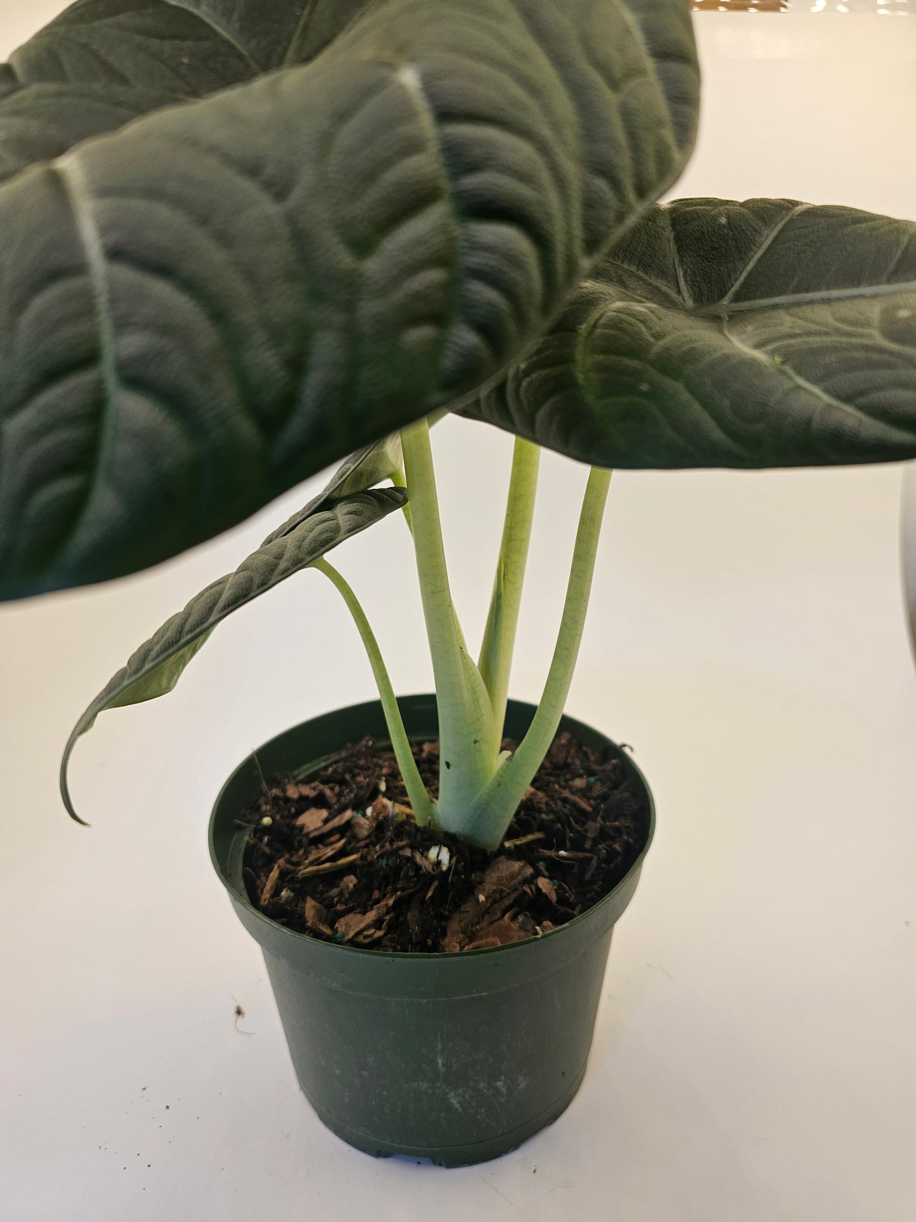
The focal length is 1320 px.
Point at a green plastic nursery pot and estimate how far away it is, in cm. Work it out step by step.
Pixel: (426, 1007)
Opposite edges: (272, 739), (518, 1143)
Apparent size = √((518 - 272)² + (1143 - 739)²) = 473 px
Actual size ≈ 16.5 cm
Distance from the camera = focal length × actual size / apparent size = 1320 × 16.5 / 473 = 46.0 cm
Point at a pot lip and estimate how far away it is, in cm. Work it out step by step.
Pixel: (430, 954)
Opposite edges: (225, 884), (643, 858)
Apparent size = √((643 - 225)² + (884 - 858)²) = 419 px
Actual size ≈ 13.9 cm
Distance from the camera = focal length × actual size / apparent size = 1320 × 13.9 / 419 = 43.8 cm
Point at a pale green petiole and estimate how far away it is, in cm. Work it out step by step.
Pixel: (449, 648)
Opposite edges: (412, 424), (459, 835)
Apparent size = √((459 - 412)² + (835 - 424)²) = 414 px
Actual size ≈ 13.8 cm
Distance from the camera = focal length × actual size / apparent size = 1320 × 13.8 / 414 = 44.0 cm
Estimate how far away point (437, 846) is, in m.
0.477
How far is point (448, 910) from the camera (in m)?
0.464
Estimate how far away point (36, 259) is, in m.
0.260
